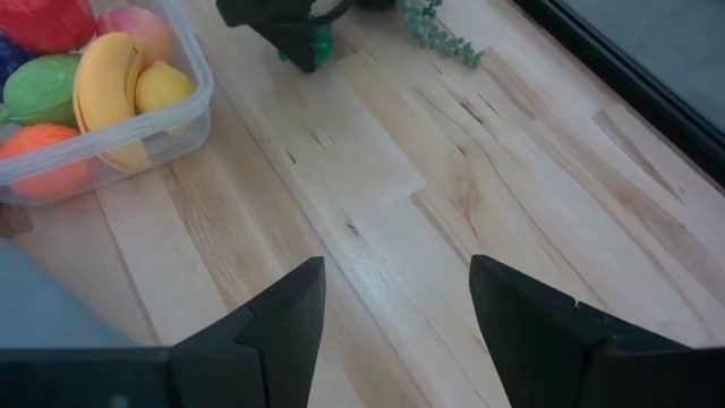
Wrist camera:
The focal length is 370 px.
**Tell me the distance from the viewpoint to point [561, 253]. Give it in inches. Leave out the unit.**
11.1

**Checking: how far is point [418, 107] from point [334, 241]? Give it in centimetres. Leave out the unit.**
14.8

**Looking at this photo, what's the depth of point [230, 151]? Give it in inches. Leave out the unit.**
11.6

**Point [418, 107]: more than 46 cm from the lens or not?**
nope

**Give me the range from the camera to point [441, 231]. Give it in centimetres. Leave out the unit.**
28.0

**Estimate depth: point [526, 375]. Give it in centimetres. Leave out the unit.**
7.6

